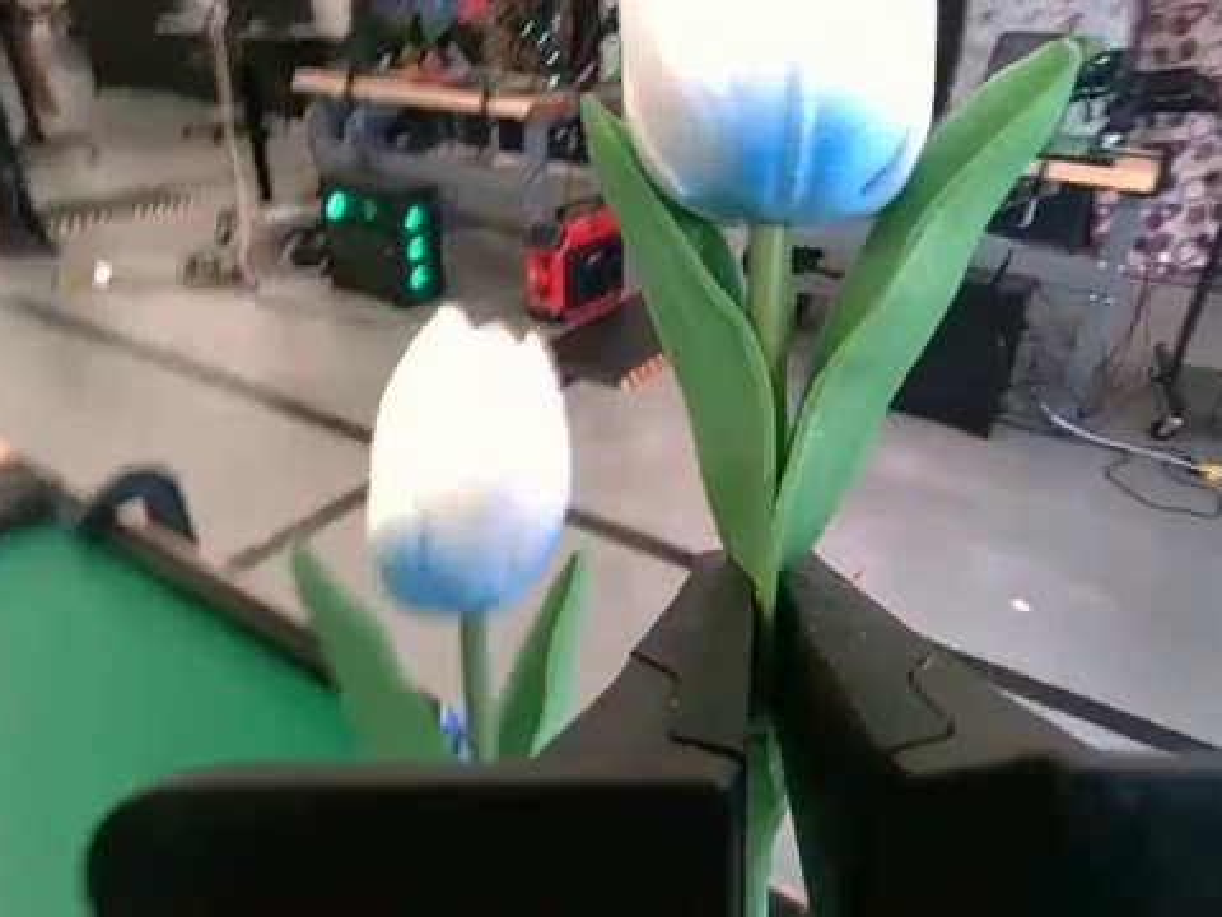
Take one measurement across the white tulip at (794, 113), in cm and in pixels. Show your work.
Physical span ≈ 3.6 cm
Edge pixels: (625, 113), (930, 113)
Apparent span = 930 - 625 = 305 px
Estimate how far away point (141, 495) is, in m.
0.615
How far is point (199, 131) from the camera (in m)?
5.397
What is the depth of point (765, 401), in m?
0.095
